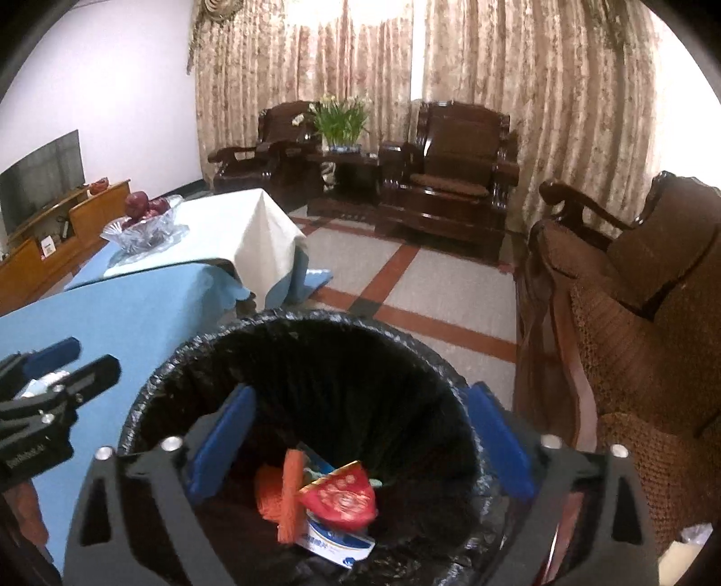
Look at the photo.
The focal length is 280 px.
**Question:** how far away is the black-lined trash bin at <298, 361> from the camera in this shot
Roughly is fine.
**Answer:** I'd estimate 32 cm.

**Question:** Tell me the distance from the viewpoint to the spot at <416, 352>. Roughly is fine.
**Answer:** It's about 27 cm away.

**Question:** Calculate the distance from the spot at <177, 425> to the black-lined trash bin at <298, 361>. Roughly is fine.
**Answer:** Around 16 cm.

